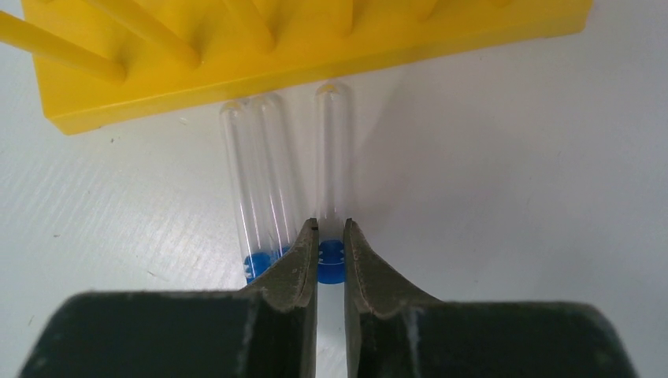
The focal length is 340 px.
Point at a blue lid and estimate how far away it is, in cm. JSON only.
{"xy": [330, 263], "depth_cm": 14.2}
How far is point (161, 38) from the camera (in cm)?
11.3
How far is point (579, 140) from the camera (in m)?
0.146
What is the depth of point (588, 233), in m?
0.146
